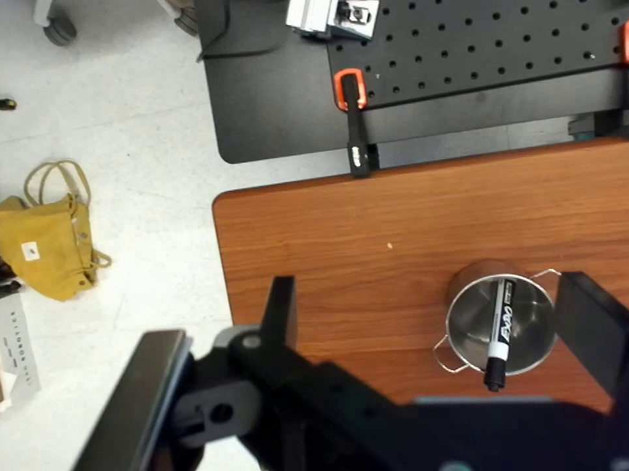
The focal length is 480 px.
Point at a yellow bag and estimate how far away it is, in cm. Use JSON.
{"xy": [44, 244], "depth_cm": 142.3}
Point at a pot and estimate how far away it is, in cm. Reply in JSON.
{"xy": [531, 333], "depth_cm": 46.9}
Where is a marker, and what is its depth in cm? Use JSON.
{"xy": [501, 320], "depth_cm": 46.3}
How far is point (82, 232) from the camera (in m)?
1.466
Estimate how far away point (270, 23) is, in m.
0.514
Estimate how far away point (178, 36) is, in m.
1.321
